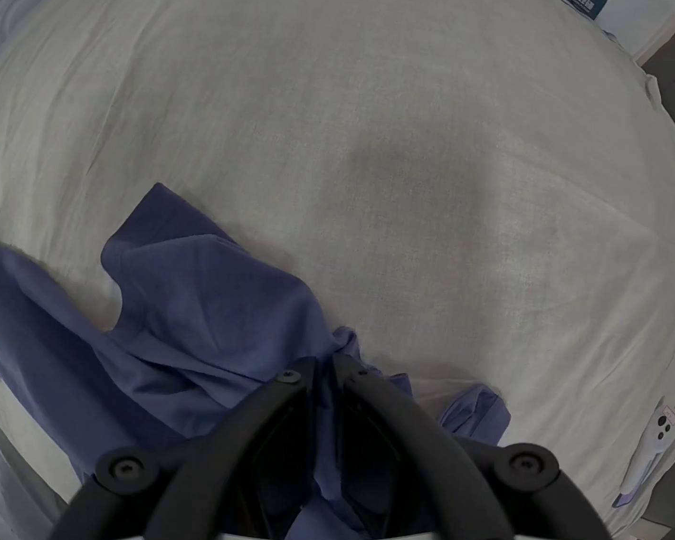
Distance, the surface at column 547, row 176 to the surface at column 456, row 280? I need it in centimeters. 12 cm
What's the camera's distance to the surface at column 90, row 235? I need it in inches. 5 in
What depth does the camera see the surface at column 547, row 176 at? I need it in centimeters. 16 cm
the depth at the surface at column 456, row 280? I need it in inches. 6 in
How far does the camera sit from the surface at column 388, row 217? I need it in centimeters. 15 cm
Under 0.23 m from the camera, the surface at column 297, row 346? yes
